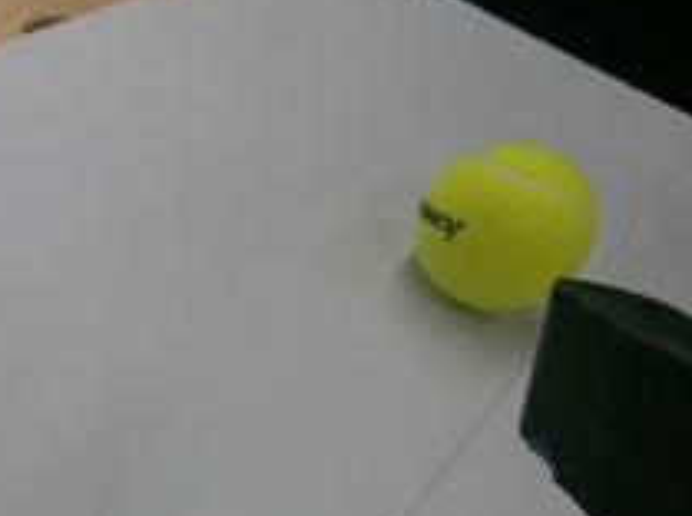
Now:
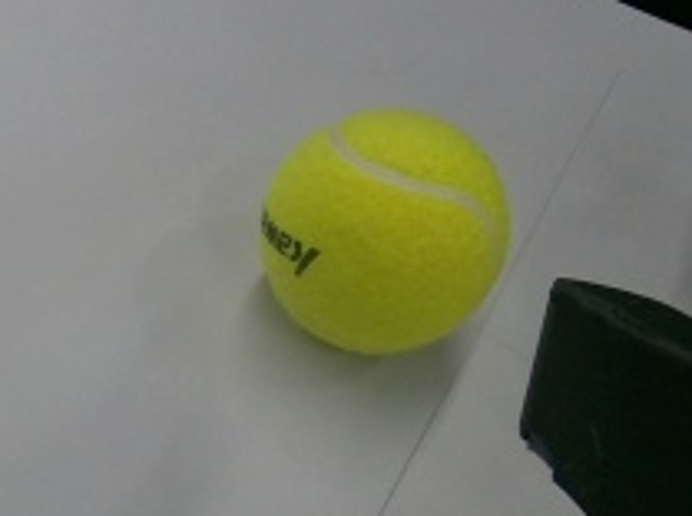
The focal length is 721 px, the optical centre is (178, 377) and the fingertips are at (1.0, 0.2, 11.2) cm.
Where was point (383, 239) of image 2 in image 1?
[512, 216]
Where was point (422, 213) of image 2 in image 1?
[539, 201]
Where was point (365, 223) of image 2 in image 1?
[500, 205]
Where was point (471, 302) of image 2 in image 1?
[566, 271]
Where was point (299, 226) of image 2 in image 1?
[452, 206]
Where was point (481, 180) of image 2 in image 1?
[579, 188]
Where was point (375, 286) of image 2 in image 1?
[503, 247]
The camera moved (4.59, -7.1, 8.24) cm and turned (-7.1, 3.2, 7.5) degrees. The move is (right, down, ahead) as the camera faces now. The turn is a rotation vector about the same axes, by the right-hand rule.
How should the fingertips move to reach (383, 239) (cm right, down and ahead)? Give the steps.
Match in image 1: (512, 216)
Lens distortion: small
With the camera's turn undone = (512, 216) rotated by (7.1, -3.2, -7.5) degrees = (447, 83)
Disparity in y = 83 - 239 = -156 px
Pixels from centre = 83 - 377 = -294 px
Depth = (focal length × move down - pixels from centre × move ahead) / disparity = (721 × (-7.1) - (-294) × 8.24) / (-156) = (-5119.1 - (-2422.56)) / (-156) = -2696.54 / (-156) = 17.3 cm
Right of the camera = (x - centre x) × depth / focal length = (383 - 178) × 17.3 / 721 = 4.9 cm
Down from the camera = (y - centre y) × depth / focal length = (239 - 377) × 17.3 / 721 = -3.3 cm
From the fingertips = (right, down, depth) - fingertips = (4.9, -3.3, 17.3) - (1.0, 0.2, 11.2) = (3.9, -3.5, 6.1) cm
Between the fingers? no
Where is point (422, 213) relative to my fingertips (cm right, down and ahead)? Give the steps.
Match in image 1: (539, 201)
Lens distortion: small
With the camera's turn undone = (539, 201) rotated by (7.1, -3.2, -7.5) degrees = (472, 64)
Disparity in y = 64 - 213 = -149 px
Pixels from centre = 64 - 377 = -313 px
Depth = (focal length × move down - pixels from centre × move ahead) / disparity = (721 × (-7.1) - (-313) × 8.24) / (-149) = (-5119.1 - (-2579.12)) / (-149) = -2539.98 / (-149) = 17.0 cm
Right of the camera = (x - centre x) × depth / focal length = (422 - 178) × 17.0 / 721 = 5.8 cm
Down from the camera = (y - centre y) × depth / focal length = (213 - 377) × 17.0 / 721 = -3.9 cm
From the fingertips = (right, down, depth) - fingertips = (5.8, -3.9, 17.0) - (1.0, 0.2, 11.2) = (4.8, -4.1, 5.8) cm
Between the fingers? no
